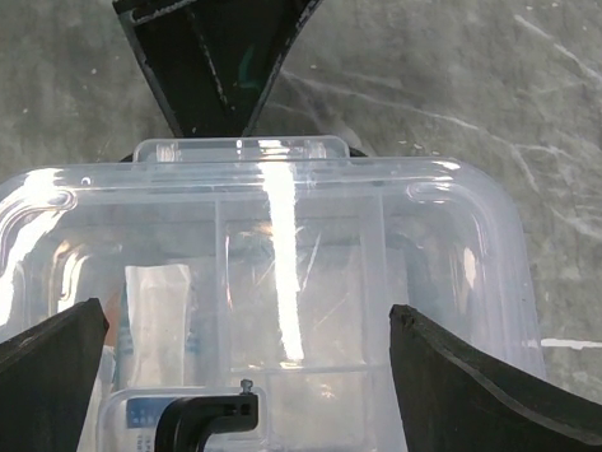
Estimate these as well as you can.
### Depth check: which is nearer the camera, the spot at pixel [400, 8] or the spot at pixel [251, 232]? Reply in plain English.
That would be the spot at pixel [251, 232].

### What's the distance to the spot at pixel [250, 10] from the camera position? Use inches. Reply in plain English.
The depth is 8.1 in.

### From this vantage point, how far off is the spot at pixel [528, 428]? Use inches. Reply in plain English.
2.9 in or so.

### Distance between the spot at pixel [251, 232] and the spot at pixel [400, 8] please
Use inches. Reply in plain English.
9.0 in

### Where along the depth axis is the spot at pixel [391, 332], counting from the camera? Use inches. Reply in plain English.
That's 5.8 in.

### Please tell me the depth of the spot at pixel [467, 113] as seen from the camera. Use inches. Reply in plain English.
About 12.8 in from the camera.

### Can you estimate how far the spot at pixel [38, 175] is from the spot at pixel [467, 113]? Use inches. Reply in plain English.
Roughly 9.5 in in a straight line.

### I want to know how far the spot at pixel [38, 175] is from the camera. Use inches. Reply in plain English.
It's roughly 6.4 in from the lens.

